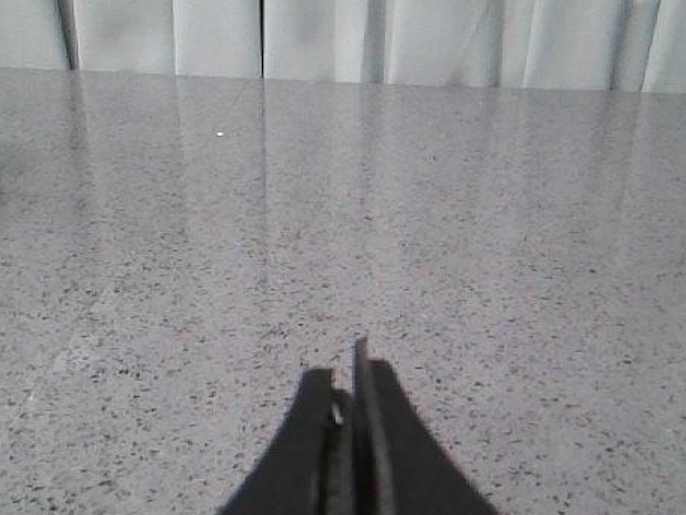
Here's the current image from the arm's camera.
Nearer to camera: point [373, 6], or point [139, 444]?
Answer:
point [139, 444]
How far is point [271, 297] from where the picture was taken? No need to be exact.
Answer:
about 14in
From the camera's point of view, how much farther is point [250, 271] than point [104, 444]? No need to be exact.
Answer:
about 5in
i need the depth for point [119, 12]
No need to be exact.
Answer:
about 29in
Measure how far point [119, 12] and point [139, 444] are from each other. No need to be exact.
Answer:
about 23in
